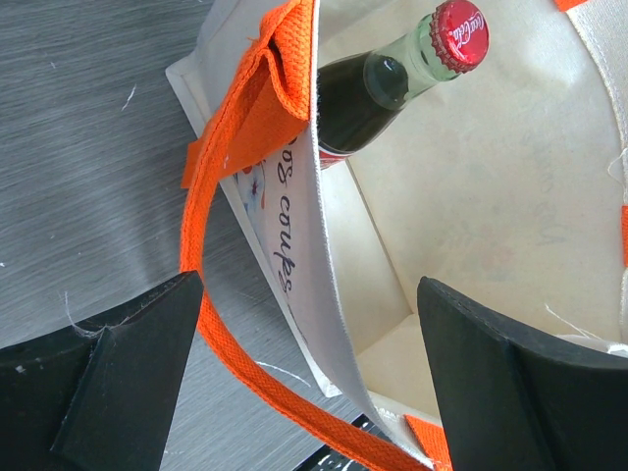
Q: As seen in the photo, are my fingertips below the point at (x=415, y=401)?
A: no
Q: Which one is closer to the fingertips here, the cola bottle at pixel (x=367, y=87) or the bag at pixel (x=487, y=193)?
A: cola bottle
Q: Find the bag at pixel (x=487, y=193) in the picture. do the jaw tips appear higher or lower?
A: lower
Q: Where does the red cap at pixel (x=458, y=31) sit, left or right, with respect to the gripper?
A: right
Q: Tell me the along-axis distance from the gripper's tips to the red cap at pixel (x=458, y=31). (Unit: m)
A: 0.071
